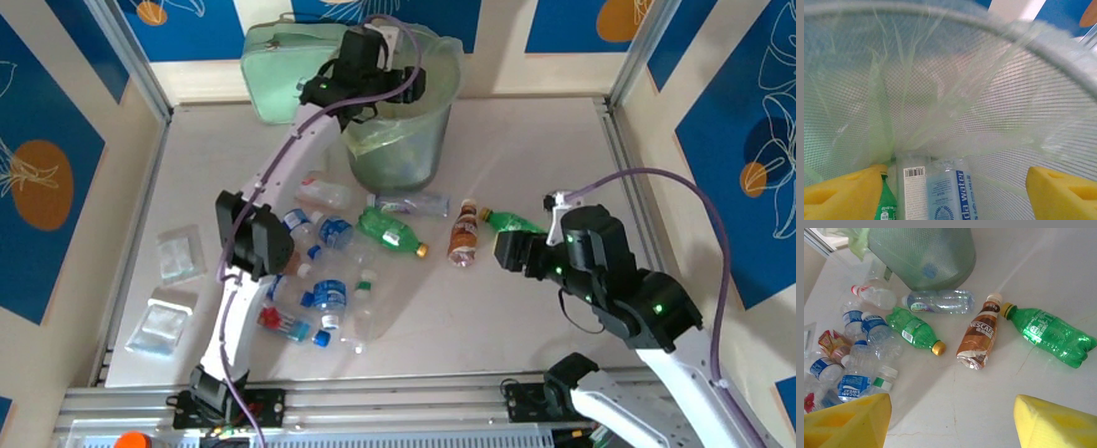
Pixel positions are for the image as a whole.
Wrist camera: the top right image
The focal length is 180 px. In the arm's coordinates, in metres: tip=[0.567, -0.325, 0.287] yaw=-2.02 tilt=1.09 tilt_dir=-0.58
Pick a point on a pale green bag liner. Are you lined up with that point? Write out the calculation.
Pale green bag liner: pixel (896, 92)
Where the gripper would land if it went straight down: (922, 215)
Error right in the picture ≈ -0.046 m
Error up in the picture ≈ 0.092 m
Picture right, in the arm's axes = (cos(yaw), sin(yaw)) = (cos(-2.02), sin(-2.02)) = (-0.434, -0.901)
Picture up, in the arm's axes = (-sin(yaw), cos(yaw)) = (0.901, -0.434)
Move = error right · picture right + error up · picture up = -0.046 · (-0.434, -0.901) + 0.092 · (0.901, -0.434) = (0.103, 0.002) m
Goal = tip + move = (0.567, -0.325) + (0.103, 0.002) = (0.670, -0.323) m
Length of the move = √(0.103² + 0.002²) = 0.103 m
Lined up (within 0.02 m)? 0.103 ≥ 0.02, so no
